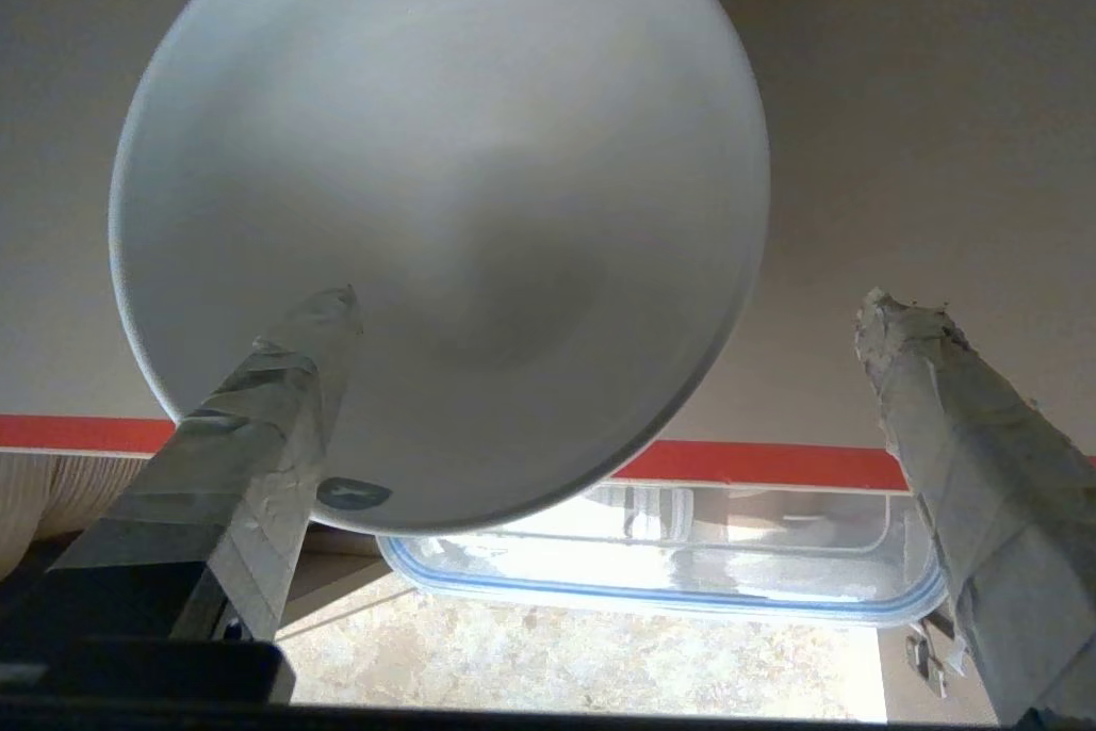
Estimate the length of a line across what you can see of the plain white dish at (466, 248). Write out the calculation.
Real size ≈ 11.7 cm
Opposite edges: (111, 248), (761, 248)
Size in the image = 761 - 111 = 650 px
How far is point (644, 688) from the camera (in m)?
0.64
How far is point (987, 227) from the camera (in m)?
0.17
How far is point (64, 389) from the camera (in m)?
0.20
